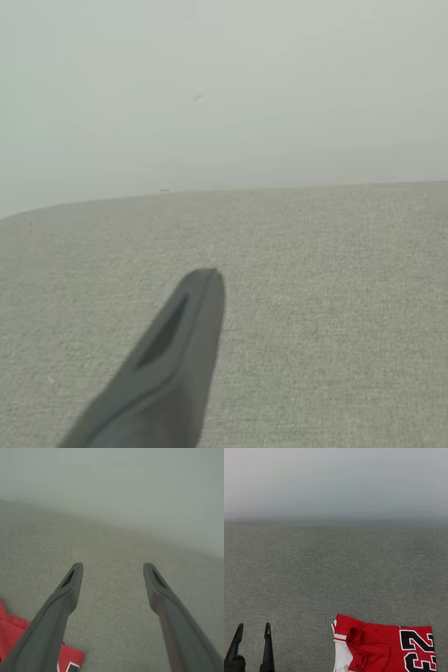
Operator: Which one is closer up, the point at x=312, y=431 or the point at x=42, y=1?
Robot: The point at x=312, y=431
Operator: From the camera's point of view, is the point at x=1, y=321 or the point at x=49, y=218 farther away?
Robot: The point at x=49, y=218
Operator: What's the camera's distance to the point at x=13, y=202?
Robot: ~84.5 centimeters
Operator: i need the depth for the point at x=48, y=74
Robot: ~74.5 centimeters
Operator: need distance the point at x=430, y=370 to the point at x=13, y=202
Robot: ~68.6 centimeters
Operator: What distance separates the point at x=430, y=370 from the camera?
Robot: ~27.2 centimeters
